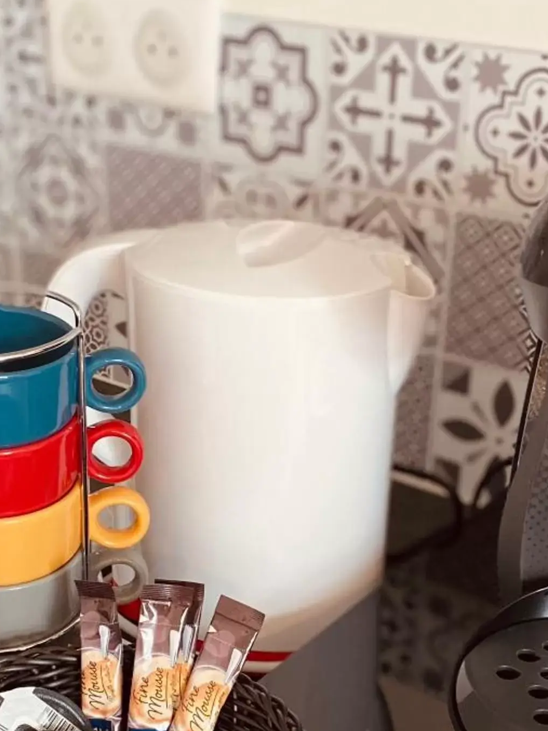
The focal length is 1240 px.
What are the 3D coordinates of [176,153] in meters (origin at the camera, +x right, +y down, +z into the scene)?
(-0.08, -0.16, 0.99)

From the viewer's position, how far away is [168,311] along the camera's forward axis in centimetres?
67

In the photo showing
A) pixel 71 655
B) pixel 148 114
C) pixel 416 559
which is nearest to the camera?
pixel 71 655

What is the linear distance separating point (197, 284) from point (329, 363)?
0.08 m

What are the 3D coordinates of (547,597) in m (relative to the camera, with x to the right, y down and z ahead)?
(0.15, 0.13, 0.67)

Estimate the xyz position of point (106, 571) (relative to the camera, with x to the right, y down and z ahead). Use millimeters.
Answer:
(-101, 124, 739)

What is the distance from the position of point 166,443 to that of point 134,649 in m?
0.12

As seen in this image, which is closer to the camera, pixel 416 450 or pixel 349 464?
pixel 349 464

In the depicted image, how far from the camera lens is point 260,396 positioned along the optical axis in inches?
26.1

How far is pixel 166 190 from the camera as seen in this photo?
39.7 inches

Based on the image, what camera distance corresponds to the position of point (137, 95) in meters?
0.99

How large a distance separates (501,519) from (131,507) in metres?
0.21

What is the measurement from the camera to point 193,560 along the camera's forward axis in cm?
71

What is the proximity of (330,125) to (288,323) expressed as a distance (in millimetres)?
296

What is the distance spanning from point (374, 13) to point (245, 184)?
0.17m

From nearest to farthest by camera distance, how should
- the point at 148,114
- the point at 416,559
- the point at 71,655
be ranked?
the point at 71,655, the point at 416,559, the point at 148,114

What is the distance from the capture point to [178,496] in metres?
0.70

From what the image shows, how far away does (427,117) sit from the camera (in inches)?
33.7

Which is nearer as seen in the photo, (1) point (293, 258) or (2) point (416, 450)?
(1) point (293, 258)

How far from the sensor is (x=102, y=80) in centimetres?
100

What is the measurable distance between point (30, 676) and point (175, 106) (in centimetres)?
51

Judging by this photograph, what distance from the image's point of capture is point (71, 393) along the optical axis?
65cm

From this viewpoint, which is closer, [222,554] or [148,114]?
[222,554]
